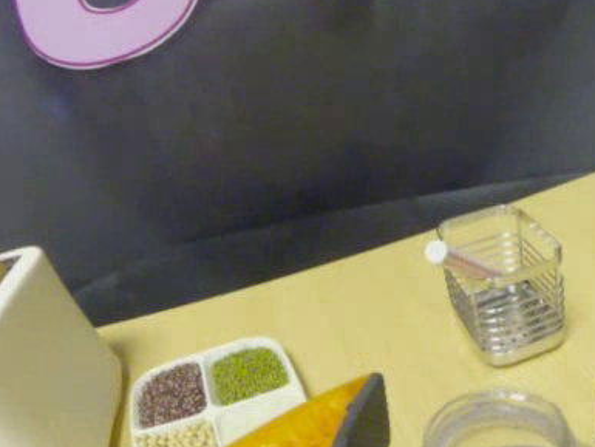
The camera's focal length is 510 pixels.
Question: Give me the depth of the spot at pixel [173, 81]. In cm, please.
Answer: Roughly 54.5cm from the viewpoint.

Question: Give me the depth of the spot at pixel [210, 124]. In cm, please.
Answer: Roughly 57.0cm from the viewpoint.

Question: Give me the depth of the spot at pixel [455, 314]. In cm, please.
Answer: Roughly 38.9cm from the viewpoint.

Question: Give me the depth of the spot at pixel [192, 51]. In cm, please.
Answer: Roughly 53.3cm from the viewpoint.

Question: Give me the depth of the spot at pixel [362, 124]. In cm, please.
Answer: Roughly 58.8cm from the viewpoint.

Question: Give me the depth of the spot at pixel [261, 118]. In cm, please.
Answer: Roughly 57.3cm from the viewpoint.

